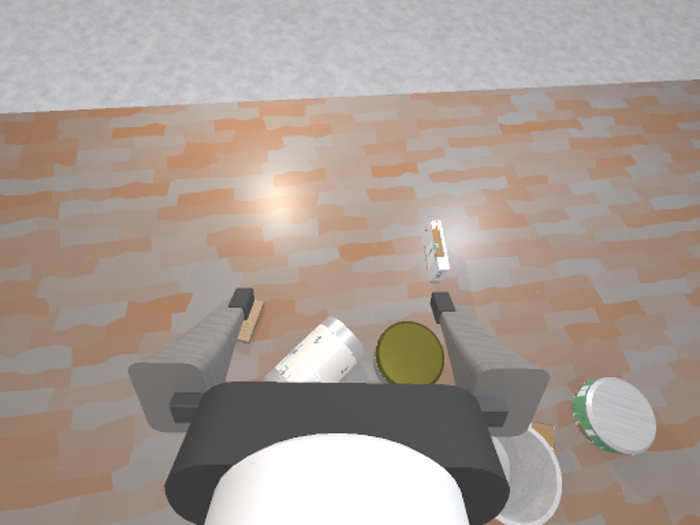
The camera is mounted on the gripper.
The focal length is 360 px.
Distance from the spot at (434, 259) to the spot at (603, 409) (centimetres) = 26.6
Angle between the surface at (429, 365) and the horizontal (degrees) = 0
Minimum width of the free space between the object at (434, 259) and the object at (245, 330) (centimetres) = 23.1
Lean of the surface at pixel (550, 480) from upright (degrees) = 1
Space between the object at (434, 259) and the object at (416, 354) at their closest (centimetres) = 7.4
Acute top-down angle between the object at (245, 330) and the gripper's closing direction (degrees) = 76
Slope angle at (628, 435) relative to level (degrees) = 0
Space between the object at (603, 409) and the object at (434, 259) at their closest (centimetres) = 21.8
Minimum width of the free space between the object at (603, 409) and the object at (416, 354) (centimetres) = 17.4
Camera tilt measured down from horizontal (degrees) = 65
